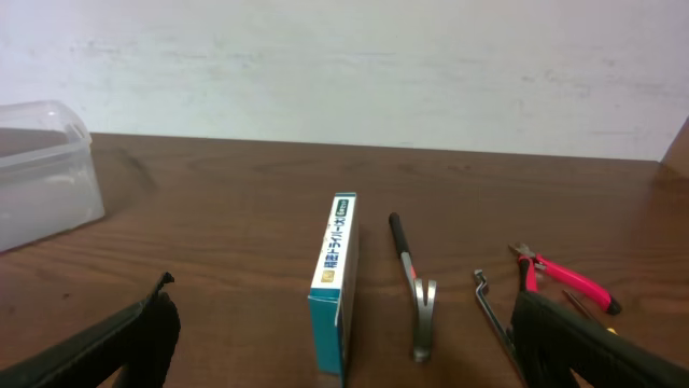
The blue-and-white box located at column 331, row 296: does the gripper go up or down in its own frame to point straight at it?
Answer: down
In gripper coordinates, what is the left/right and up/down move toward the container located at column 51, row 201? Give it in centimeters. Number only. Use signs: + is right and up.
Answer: -30.1, -8.5
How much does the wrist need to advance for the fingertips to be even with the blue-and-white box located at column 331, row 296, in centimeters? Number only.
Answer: 10.1
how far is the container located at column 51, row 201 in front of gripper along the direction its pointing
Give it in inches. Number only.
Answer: 9.7
